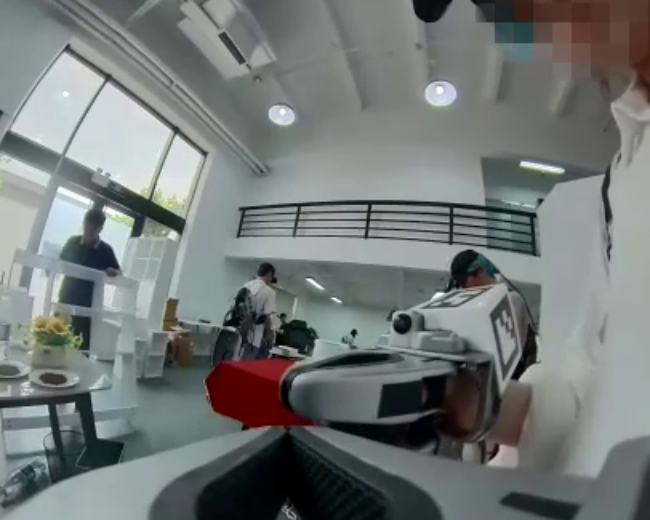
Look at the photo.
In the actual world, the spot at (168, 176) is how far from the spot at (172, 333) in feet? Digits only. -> 10.0
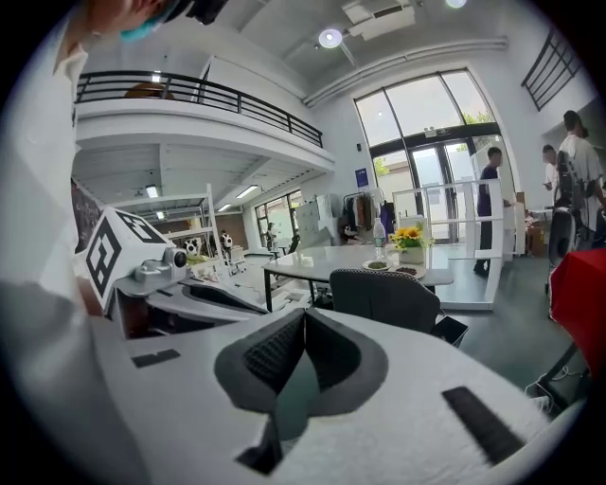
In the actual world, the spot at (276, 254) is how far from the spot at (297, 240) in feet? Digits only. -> 2.2
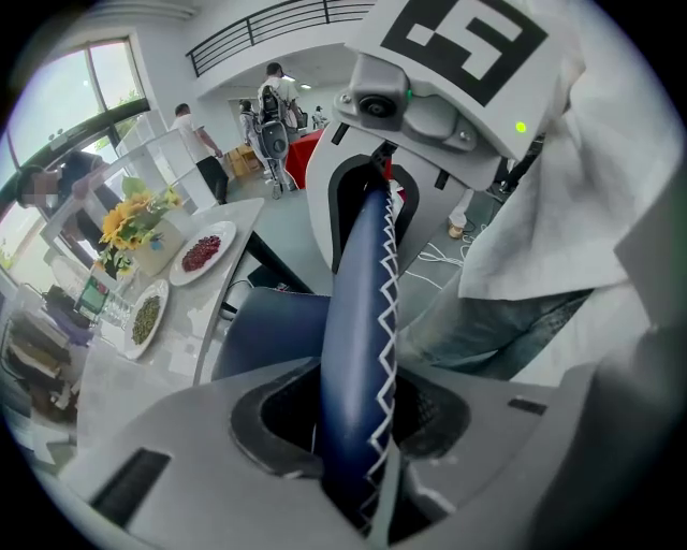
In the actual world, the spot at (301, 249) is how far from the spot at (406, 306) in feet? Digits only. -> 3.1
